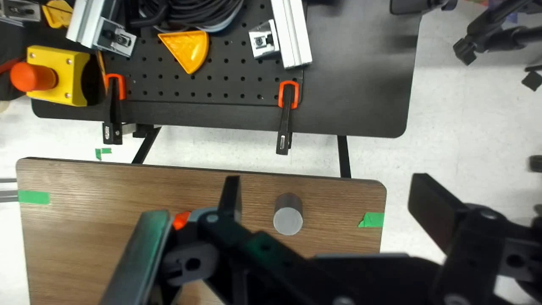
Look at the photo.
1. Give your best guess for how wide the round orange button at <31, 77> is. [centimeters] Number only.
3.6
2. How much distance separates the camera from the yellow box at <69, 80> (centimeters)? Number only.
47.3
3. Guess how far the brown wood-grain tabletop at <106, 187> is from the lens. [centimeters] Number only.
52.8
